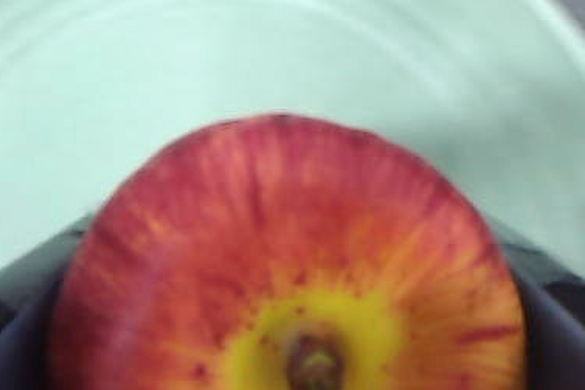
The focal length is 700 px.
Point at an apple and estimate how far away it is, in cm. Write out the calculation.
Location: (286, 261)
Edges: (61, 291), (515, 291)
Size in the image = 515 - 61 = 454 px
True size: about 6.6 cm
Depth = focal length * true size / size in the image = 700 * 6.6 / 454 = 10.2 cm
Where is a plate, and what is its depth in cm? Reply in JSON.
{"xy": [135, 2], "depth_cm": 19.1}
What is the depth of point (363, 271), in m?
0.097
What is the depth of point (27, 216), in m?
0.176
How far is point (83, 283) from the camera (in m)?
0.100
